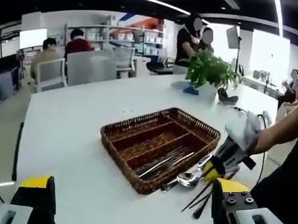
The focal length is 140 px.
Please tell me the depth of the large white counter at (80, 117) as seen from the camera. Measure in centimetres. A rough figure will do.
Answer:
56
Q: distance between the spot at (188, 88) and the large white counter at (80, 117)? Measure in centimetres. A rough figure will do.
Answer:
76
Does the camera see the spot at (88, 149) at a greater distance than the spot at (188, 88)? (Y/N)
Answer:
N.
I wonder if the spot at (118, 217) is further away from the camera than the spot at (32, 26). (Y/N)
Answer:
N.
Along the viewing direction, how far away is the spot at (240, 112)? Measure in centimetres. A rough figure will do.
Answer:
75
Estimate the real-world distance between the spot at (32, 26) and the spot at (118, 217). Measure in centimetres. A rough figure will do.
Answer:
520
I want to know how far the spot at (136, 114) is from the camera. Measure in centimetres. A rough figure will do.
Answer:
64
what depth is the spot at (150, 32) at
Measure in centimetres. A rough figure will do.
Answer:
491
